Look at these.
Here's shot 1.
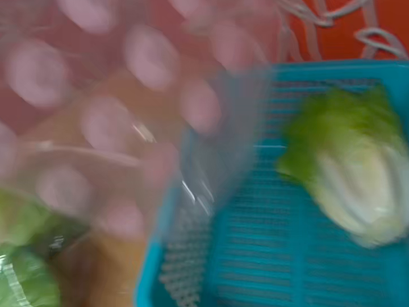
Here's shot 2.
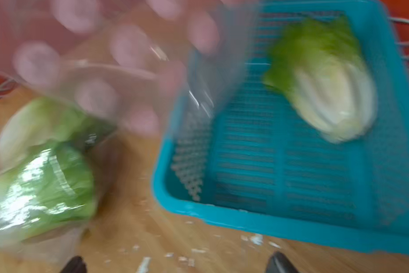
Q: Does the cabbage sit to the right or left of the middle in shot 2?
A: right
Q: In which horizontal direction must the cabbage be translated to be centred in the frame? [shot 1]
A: left
